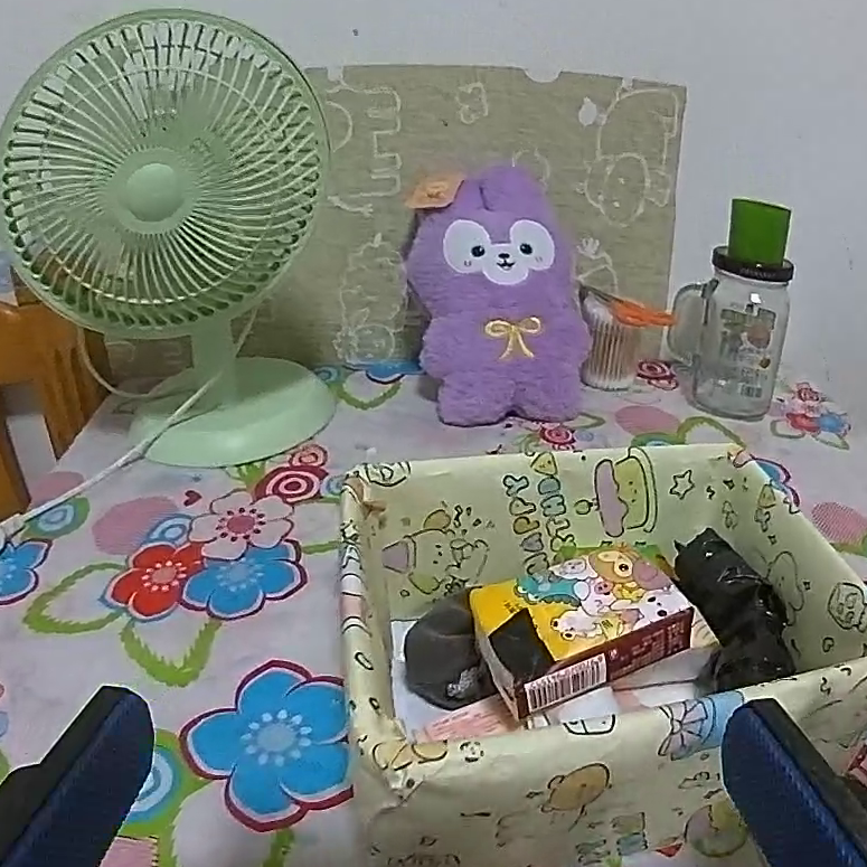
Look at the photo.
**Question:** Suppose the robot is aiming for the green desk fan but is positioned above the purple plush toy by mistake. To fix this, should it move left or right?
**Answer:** left

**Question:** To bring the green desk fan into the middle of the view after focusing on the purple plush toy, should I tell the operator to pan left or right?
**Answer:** left

